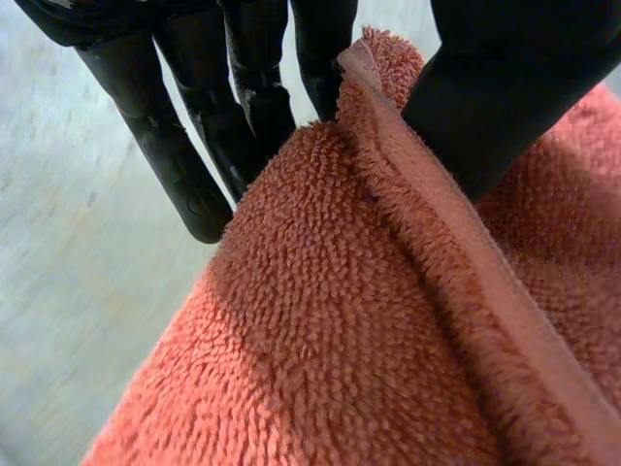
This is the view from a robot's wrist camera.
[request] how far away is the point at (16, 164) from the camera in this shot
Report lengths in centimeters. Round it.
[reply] 59
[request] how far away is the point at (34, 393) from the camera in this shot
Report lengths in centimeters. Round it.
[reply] 50
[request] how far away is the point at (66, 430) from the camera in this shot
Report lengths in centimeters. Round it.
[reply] 48
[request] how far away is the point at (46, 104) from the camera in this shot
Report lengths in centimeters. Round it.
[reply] 63
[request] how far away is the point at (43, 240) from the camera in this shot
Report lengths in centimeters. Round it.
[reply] 56
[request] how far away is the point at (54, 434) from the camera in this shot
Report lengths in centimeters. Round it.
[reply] 48
